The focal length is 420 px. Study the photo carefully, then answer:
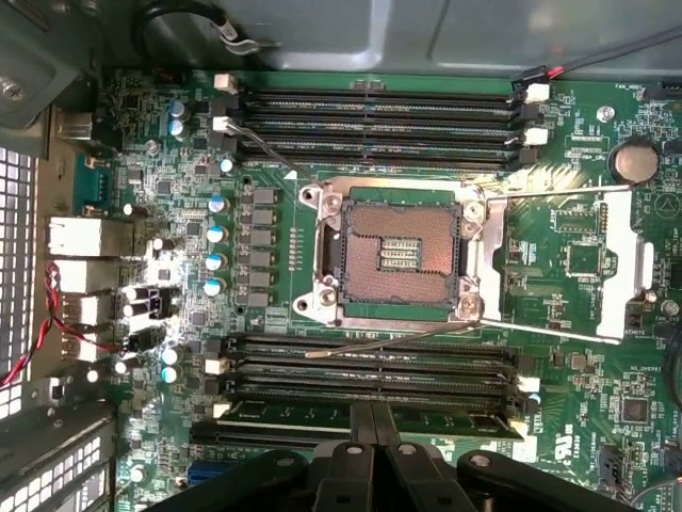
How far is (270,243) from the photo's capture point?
20.9cm

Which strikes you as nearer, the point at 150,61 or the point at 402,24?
the point at 402,24

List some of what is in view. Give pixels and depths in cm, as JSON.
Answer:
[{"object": "open processor socket", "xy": [400, 249], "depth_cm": 21.3}, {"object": "ram", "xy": [287, 412], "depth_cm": 20.0}]

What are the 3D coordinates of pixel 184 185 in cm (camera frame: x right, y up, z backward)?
(-8.1, 3.9, -21.8)

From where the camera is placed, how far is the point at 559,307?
0.209m

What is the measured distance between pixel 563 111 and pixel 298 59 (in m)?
0.135

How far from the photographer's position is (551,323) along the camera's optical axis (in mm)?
209

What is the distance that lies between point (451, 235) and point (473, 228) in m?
0.011

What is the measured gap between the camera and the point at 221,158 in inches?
8.50

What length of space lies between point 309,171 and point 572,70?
5.39 inches

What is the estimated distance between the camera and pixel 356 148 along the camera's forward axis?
0.213 metres

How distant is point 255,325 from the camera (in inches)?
8.51

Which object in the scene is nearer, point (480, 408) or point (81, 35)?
point (81, 35)

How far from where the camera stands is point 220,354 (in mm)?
210

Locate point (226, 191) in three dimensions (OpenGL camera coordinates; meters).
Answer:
(-0.059, 0.036, -0.216)

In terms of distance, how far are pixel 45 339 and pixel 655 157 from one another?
0.304 metres

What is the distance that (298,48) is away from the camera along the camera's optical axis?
0.201 metres
